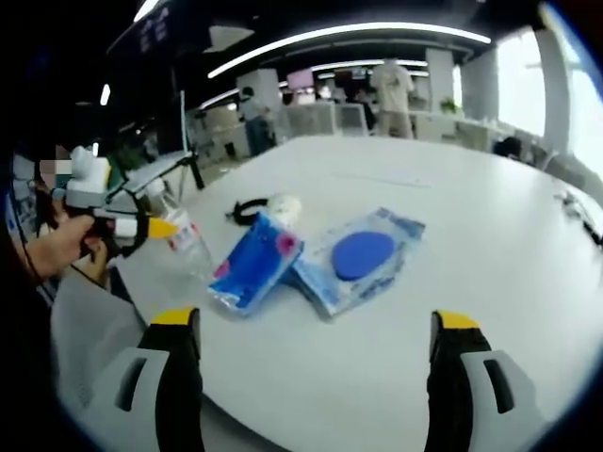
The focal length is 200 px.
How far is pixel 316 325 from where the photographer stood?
0.215 metres

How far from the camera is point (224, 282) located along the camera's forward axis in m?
0.241

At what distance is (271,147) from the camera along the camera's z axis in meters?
3.619

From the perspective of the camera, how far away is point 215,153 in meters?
4.463

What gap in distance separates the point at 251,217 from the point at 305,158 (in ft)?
1.403

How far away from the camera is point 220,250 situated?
0.352 metres

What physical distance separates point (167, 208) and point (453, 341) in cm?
33.7

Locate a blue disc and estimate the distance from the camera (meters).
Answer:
(361, 256), 0.282 meters

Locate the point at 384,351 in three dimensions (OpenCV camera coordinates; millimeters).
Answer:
(80, 137, 173)

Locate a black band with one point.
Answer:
[247,209]

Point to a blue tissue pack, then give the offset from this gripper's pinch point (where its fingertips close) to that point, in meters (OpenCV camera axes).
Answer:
(252, 264), offset (-0.093, 0.000, 0.142)

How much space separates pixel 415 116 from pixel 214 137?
460.0 centimetres

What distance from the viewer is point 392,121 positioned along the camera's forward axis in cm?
220.3

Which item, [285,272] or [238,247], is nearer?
[285,272]

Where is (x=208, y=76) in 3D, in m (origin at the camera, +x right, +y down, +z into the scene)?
(-2.810, -4.082, 3.828)

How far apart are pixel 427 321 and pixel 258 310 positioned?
21.4 centimetres

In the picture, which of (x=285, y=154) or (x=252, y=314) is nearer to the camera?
(x=252, y=314)

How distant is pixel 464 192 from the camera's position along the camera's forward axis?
0.408 m

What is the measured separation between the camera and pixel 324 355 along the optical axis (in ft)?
0.597

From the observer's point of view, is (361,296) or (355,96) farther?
(355,96)
